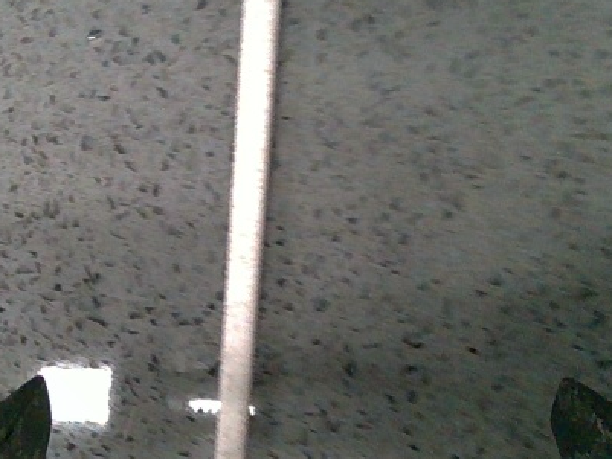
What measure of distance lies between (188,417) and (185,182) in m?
0.051

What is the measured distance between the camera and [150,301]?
0.128 meters

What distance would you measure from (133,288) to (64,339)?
0.064ft

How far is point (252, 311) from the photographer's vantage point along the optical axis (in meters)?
0.126

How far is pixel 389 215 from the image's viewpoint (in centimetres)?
12.8

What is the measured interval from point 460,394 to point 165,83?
0.090 meters

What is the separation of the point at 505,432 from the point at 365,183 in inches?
2.34

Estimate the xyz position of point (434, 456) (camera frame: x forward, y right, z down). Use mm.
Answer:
(129, 27, 48)

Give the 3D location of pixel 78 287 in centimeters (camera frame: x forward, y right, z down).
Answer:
(12.8, -5.0, 1.3)

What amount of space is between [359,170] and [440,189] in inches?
0.66

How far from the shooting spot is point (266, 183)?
0.126m

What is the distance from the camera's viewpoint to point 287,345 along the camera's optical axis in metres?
0.128

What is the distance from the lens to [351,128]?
5.02 inches

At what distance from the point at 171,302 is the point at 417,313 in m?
0.052

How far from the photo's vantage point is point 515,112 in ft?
0.419

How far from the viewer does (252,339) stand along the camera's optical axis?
0.126m

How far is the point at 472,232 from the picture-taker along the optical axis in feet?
0.420

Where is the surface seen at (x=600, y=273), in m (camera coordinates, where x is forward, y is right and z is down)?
(0.128, 0.059, 0.009)
